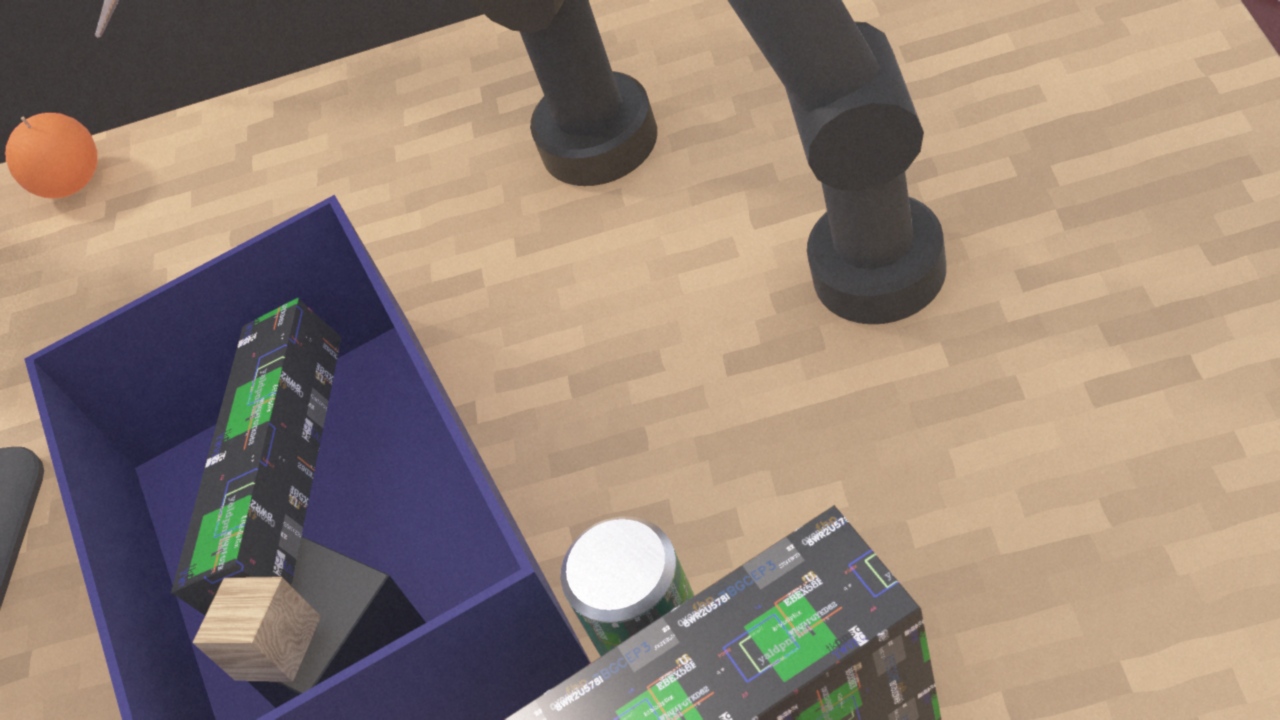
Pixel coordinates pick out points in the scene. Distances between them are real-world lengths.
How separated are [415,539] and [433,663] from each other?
0.165 metres

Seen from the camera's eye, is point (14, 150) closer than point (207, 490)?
No

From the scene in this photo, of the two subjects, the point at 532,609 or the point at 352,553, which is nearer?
the point at 532,609

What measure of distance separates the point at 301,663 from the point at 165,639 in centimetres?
11.4

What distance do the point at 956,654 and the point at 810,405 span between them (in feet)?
0.570

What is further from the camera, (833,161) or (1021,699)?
(833,161)

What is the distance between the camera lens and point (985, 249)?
880 millimetres

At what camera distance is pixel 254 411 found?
2.618ft

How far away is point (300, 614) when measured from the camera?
2.359 ft

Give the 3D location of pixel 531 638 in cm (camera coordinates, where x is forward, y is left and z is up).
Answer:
(71.4, 5.3, -13.5)

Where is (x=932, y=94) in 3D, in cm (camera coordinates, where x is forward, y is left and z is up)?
(96.6, -19.2, 17.4)

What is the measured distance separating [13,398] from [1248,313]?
0.786 meters

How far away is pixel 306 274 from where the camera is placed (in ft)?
2.916

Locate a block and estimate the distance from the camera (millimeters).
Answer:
[257, 629], 692 millimeters

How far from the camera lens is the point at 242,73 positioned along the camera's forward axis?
1397 millimetres

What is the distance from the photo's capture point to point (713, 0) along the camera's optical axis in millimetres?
1074

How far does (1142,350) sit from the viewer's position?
0.812m

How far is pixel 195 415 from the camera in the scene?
92.5 cm
